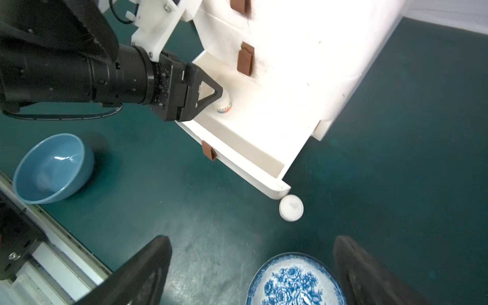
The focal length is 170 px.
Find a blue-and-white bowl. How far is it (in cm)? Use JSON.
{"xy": [293, 280], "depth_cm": 22.9}
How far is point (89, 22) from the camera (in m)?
0.132
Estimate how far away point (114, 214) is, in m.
0.299
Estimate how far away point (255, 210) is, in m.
0.285
